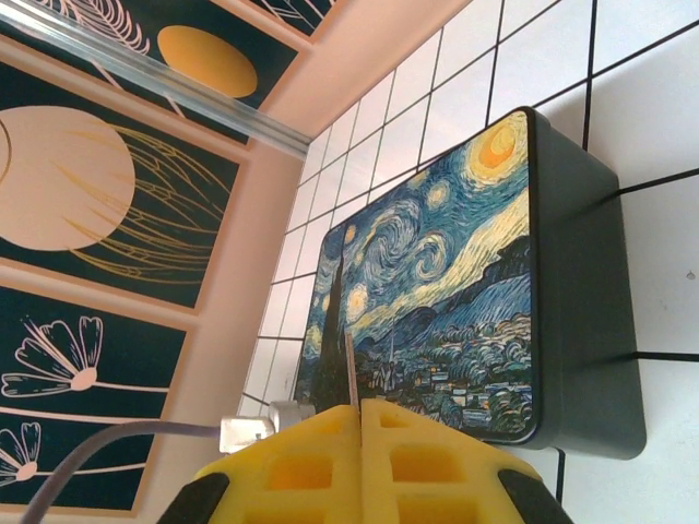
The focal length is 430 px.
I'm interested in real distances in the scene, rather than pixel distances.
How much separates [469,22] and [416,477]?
0.531m

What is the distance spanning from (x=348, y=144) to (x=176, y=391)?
52.6 centimetres

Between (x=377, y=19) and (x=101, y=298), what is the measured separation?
2.055 ft

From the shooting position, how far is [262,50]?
71.0cm

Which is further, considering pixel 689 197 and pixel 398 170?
pixel 398 170

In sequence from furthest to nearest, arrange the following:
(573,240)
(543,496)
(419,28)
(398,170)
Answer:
(419,28) > (398,170) > (573,240) > (543,496)

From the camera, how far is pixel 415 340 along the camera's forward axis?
254mm

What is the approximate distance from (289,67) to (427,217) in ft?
1.862

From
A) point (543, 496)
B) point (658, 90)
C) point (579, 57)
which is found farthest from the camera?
point (579, 57)

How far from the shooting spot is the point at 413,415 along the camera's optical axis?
3.22 inches

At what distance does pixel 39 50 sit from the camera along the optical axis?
2.403 ft

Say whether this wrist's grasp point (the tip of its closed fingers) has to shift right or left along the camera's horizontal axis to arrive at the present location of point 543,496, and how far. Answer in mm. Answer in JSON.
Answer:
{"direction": "right", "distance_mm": 24}

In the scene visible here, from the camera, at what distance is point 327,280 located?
38.8cm

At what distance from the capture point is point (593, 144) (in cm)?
29.1

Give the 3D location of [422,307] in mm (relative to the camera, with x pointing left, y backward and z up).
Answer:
(-44, -258, -24)

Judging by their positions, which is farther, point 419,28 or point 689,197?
point 419,28

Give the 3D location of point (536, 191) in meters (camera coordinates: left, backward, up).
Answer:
(-0.093, -0.212, 0.037)

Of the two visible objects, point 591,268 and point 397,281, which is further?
point 397,281

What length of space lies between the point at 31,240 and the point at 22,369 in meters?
0.205

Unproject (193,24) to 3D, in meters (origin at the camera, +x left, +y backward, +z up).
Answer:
(0.250, -0.687, 0.389)

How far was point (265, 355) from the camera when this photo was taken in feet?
2.334

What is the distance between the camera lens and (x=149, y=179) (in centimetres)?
79.4

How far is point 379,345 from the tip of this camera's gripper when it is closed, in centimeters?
19.2

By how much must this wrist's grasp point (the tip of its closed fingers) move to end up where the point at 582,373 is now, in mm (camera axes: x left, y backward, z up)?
(-105, -103, -15)

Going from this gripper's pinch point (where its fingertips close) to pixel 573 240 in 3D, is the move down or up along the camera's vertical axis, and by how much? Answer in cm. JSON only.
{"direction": "up", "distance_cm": 4.8}

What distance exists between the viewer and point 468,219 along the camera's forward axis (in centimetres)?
24.6

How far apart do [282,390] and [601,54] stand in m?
0.527
